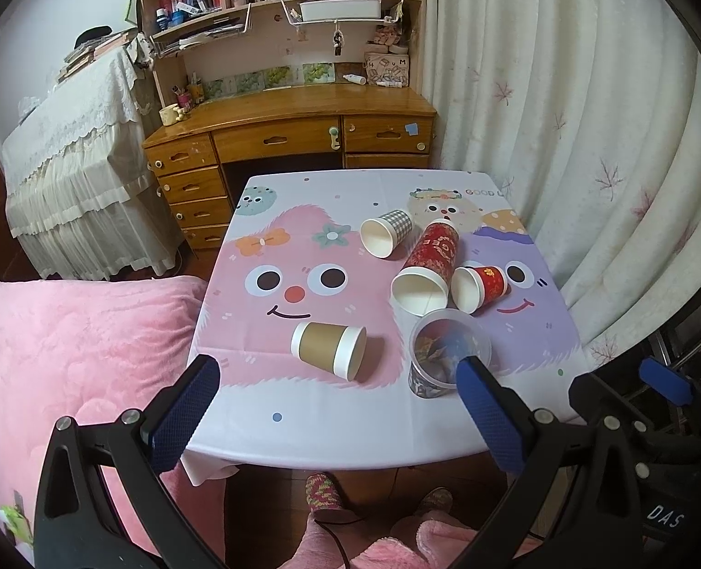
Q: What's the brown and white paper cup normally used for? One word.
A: Drinking
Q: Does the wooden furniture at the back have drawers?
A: Yes, several drawers.
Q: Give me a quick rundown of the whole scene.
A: A table with a cartoon-print cloth has several paper cups lying on their sides and a clear plastic container standing near the front edge. Behind it is a wooden desk with drawers, with pale curtains on the right and a pink fluffy cover on the left. Two black gripper arms with blue pads reach in from the bottom.
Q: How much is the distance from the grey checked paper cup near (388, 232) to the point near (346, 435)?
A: 37.4 centimeters
